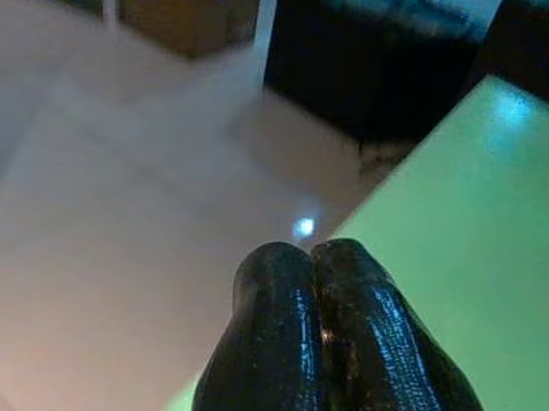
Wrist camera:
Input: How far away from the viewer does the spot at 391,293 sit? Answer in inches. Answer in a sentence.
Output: The spot at 391,293 is at a depth of 3.0 inches.
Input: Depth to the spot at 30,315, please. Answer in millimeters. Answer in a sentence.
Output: Along the camera's viewing axis, the spot at 30,315 is 912 millimeters out.
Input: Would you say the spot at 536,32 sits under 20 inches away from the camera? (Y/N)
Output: N.
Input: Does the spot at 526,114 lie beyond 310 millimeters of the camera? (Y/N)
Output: Y.
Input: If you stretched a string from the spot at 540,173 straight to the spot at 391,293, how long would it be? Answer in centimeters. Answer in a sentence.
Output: Measured in 3D, the distance from the spot at 540,173 to the spot at 391,293 is 41.9 centimeters.
